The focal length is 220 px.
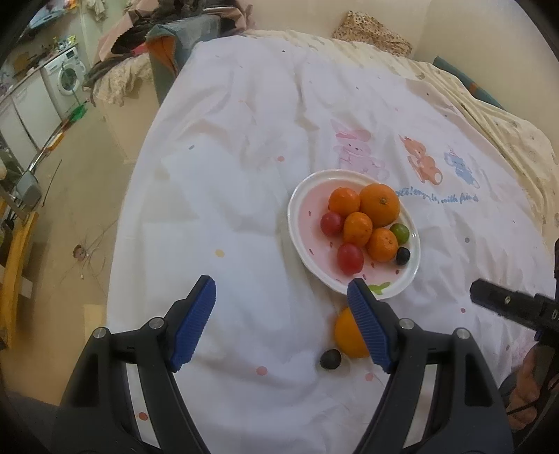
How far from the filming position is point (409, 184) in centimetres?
32.6

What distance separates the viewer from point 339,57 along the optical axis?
686mm

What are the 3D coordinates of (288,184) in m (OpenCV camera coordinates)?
(0.010, -0.055, 0.294)

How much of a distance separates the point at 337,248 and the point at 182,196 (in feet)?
0.678

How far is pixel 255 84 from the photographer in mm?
421

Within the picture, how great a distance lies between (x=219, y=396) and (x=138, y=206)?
0.845 ft

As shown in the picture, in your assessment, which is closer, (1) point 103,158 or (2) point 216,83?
(2) point 216,83

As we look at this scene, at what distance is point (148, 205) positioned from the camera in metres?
0.252

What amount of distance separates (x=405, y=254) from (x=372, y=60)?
986 mm

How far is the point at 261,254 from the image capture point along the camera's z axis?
0.237m

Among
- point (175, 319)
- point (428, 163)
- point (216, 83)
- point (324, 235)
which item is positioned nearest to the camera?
point (175, 319)

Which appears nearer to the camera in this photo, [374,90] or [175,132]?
[175,132]

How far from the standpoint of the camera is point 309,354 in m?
0.192

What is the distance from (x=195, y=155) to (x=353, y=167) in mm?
257

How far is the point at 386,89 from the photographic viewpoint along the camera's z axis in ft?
1.833

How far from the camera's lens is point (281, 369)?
0.578ft

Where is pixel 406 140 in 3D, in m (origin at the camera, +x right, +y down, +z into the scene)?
(0.290, -0.194, 0.409)

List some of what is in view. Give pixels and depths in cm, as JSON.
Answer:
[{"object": "small dark fruit", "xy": [330, 359], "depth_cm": 18.6}]
